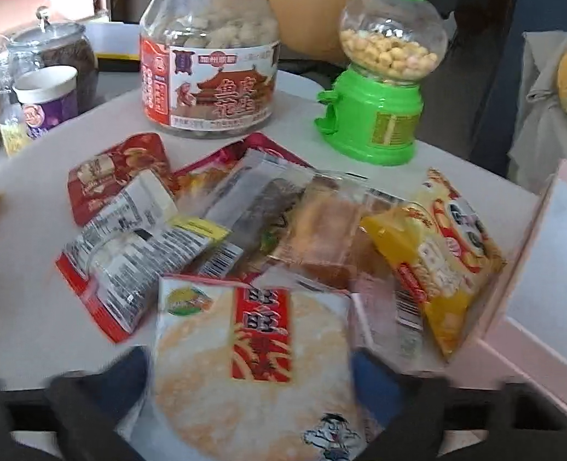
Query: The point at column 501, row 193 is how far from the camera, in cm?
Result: 32.2 centimetres
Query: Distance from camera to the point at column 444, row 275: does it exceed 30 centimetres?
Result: No
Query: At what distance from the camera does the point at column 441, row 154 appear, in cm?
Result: 35.9 centimetres
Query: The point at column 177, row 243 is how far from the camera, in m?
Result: 0.195 metres
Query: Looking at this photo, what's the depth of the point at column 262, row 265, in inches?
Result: 8.6 inches
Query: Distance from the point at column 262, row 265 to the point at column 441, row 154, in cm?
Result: 23.1 centimetres
